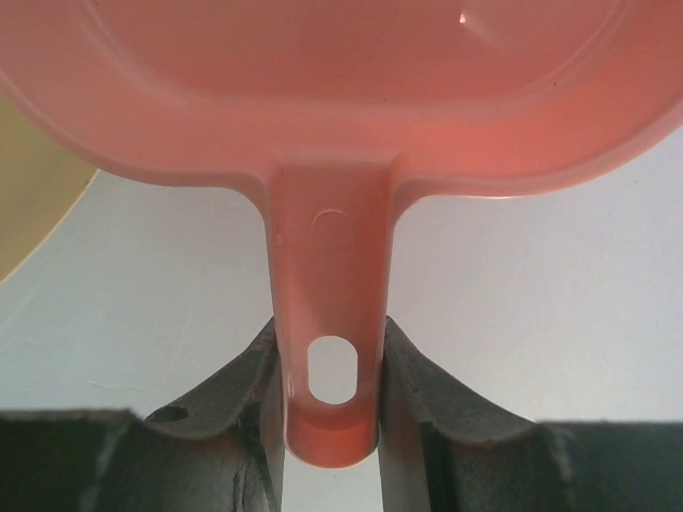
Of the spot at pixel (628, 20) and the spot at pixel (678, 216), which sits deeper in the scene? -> spot at pixel (678, 216)
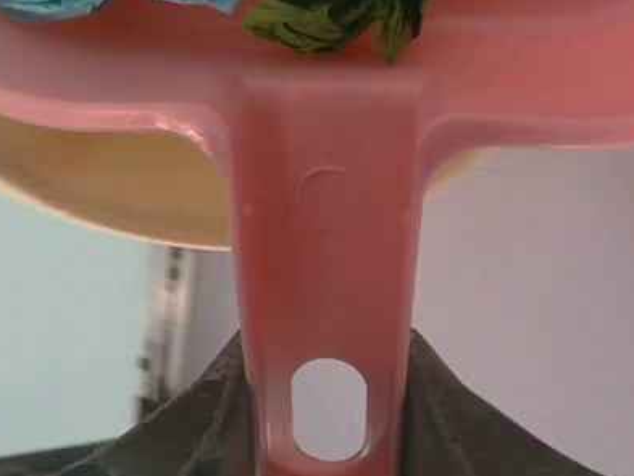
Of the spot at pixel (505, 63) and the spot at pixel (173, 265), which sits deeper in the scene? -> spot at pixel (173, 265)
